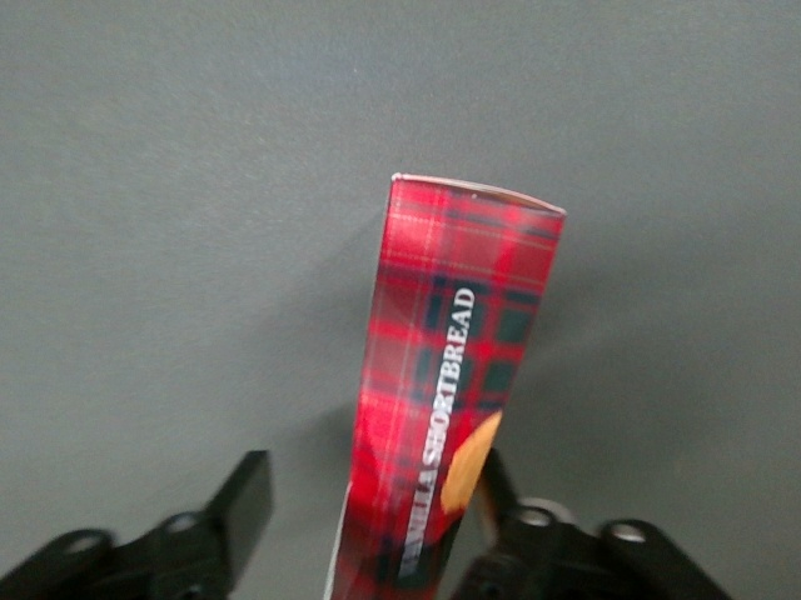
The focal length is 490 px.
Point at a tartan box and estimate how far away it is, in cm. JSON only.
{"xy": [457, 325], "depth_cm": 11.6}
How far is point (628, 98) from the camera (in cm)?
20.2
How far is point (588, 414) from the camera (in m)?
0.226
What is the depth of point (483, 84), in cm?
19.9
